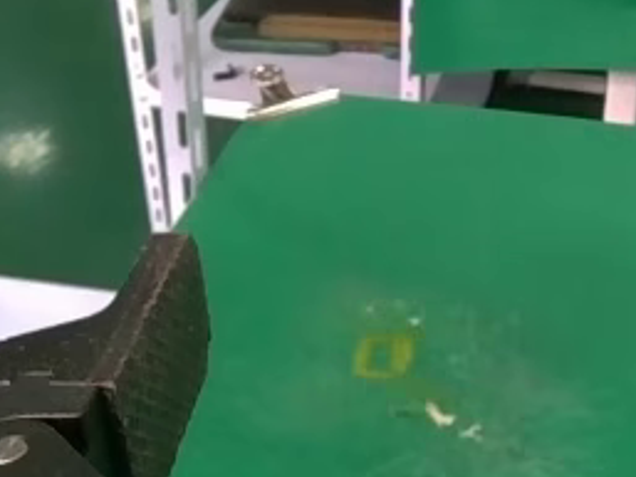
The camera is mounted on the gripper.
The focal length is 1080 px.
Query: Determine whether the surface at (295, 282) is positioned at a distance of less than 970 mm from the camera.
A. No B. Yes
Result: B
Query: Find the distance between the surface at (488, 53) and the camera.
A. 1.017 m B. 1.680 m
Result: B
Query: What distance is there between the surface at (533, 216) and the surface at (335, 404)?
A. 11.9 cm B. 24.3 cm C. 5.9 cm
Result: B
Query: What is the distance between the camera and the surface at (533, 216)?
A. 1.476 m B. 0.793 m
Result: B
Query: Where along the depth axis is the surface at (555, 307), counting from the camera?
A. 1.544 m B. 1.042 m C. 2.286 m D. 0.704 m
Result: D
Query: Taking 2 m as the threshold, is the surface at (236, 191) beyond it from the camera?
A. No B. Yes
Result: A
